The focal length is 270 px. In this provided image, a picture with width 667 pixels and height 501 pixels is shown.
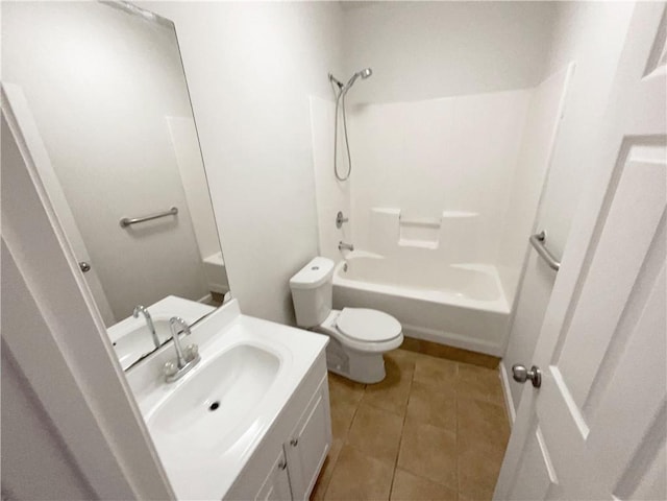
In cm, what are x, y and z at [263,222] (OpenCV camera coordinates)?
(-35, -14, 135)

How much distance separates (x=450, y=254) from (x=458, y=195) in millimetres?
517

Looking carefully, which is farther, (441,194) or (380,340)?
(441,194)

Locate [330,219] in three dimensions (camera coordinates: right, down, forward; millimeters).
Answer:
(-21, -245, 2139)

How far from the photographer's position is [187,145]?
0.94 m

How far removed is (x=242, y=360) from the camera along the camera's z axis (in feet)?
3.48

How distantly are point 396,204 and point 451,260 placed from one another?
0.72 metres

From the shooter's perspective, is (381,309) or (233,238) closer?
(233,238)

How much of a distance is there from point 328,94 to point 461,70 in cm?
99

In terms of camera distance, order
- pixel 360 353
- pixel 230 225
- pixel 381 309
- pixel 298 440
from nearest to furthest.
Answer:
pixel 298 440, pixel 230 225, pixel 360 353, pixel 381 309

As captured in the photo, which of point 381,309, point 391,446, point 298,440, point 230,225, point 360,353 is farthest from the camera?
point 381,309

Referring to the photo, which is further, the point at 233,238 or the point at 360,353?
the point at 360,353

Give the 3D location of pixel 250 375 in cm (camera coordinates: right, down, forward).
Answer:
(-32, 48, 103)

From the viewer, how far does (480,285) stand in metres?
2.28

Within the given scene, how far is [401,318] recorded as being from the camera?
2068 mm

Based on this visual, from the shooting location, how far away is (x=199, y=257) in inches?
41.1

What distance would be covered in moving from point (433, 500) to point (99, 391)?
147cm

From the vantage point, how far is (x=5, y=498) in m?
0.24

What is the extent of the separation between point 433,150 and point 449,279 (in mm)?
1144

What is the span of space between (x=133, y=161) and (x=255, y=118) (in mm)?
586

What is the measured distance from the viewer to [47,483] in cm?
27

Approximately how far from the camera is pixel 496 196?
2.18 meters

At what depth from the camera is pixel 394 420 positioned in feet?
5.05
